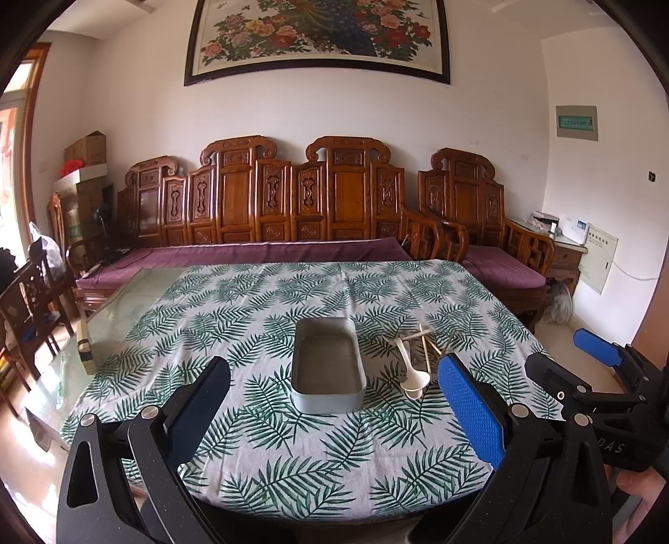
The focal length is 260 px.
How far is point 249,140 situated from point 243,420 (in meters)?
1.546

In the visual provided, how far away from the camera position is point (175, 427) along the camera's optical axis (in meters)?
0.066

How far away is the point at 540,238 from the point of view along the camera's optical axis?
116.5 centimetres

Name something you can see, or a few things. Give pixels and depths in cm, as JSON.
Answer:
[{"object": "carved wooden sofa", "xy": [293, 209], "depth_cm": 149.9}, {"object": "table", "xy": [259, 301], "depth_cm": 70.1}, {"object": "grey rectangular metal tray", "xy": [327, 364], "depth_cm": 49.2}]

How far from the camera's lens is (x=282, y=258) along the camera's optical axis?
1282mm

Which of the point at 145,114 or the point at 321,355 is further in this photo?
the point at 145,114

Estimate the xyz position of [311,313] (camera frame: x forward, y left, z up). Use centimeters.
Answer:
(65.5, 5.8, -7.3)

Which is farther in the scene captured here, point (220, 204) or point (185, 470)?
point (220, 204)

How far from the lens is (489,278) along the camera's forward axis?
108.0cm

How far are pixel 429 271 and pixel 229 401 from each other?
30.67 inches

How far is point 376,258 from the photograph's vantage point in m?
1.281

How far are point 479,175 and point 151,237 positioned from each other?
2346mm

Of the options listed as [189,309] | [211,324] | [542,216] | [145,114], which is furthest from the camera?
[542,216]

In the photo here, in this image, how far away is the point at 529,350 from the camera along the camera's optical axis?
0.500m

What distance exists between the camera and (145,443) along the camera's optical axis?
52mm

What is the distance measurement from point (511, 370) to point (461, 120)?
1.675 m

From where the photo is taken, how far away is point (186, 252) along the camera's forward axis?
1381 mm

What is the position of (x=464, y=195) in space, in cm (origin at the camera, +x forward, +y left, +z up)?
(151.0, -88.5, 60.4)
